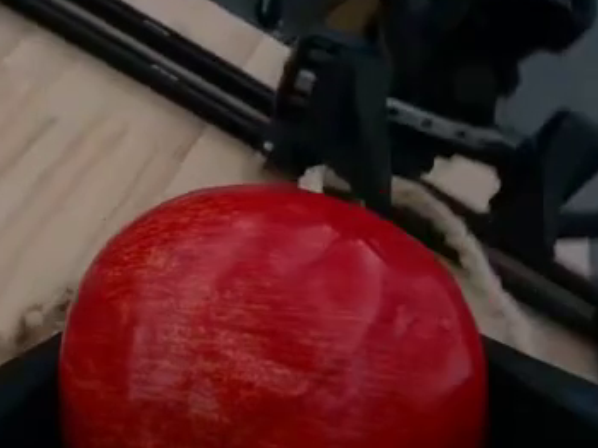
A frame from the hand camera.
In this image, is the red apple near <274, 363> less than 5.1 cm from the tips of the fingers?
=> Yes.
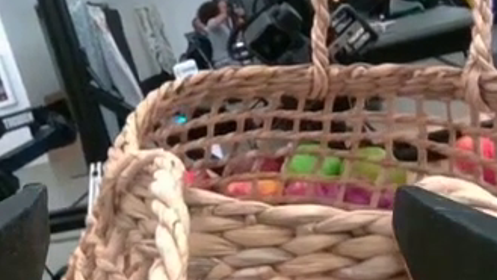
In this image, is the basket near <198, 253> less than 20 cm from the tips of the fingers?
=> Yes.
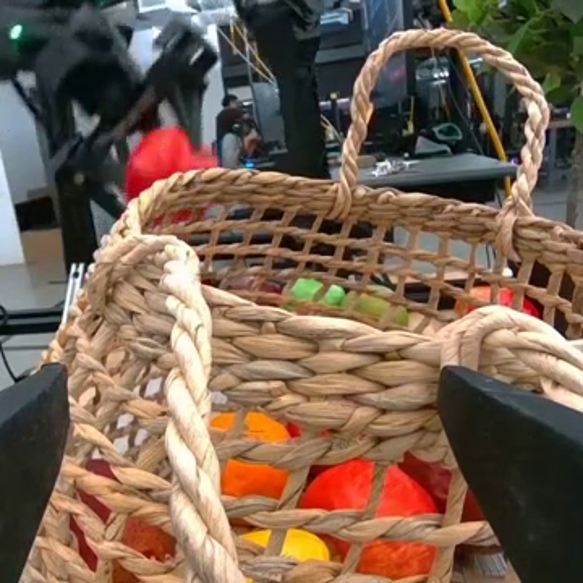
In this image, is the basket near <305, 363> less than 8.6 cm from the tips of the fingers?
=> Yes.
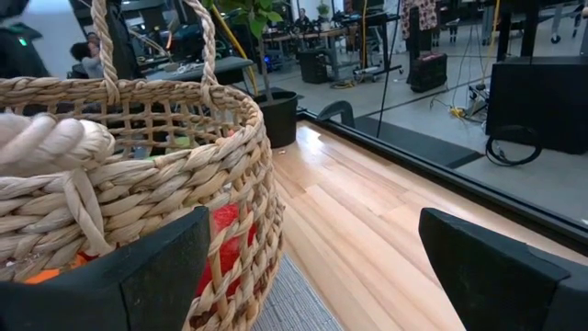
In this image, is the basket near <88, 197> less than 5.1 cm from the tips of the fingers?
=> No.
